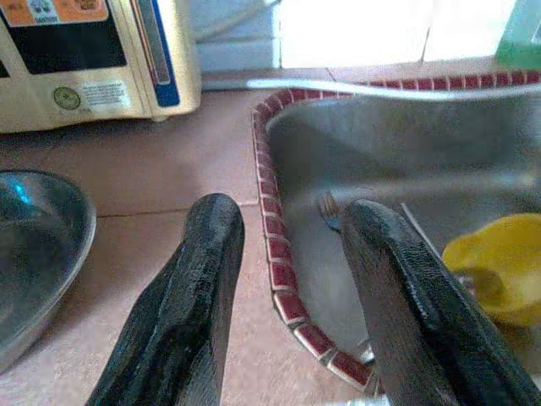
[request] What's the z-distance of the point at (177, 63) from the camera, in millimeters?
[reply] Depth: 269 mm.
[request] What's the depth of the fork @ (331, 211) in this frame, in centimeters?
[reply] It's about 44.6 cm away.
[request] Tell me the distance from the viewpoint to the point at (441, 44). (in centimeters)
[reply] 44.4 cm.
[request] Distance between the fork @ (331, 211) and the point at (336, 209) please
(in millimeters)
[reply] It's about 6 mm.
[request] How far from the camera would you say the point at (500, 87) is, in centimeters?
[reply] Close to 39.5 cm.
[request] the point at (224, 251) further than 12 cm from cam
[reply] no
